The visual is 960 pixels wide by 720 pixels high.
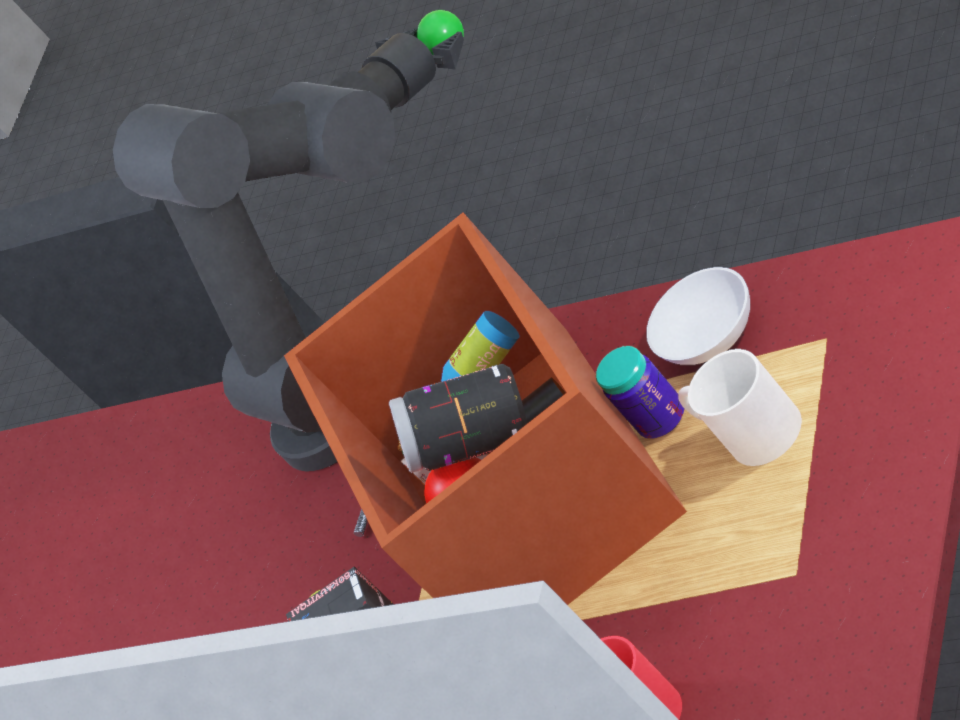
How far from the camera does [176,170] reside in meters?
3.25

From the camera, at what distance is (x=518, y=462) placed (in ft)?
9.79

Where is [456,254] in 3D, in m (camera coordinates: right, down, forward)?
(-0.026, -0.119, 3.275)

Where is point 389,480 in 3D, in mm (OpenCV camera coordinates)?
(-101, 134, 3245)

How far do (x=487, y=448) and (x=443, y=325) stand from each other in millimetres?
309

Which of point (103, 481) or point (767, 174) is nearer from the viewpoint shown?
point (103, 481)

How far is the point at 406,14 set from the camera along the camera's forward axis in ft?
17.67

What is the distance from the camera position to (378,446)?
334.4 centimetres

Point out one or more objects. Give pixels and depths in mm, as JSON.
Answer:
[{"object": "ball", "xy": [438, 28], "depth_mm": 3519}, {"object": "mug", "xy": [743, 407], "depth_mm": 3015}]

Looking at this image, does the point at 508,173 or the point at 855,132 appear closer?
the point at 855,132

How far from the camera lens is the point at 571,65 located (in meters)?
4.99

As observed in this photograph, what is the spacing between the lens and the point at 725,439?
305.6 cm

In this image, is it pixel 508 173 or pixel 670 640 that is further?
pixel 508 173

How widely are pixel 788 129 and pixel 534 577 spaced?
5.429ft

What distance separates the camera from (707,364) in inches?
121.09

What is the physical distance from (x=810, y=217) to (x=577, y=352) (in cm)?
118.7

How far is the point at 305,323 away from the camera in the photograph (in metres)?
4.57

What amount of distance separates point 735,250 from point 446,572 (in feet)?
5.04
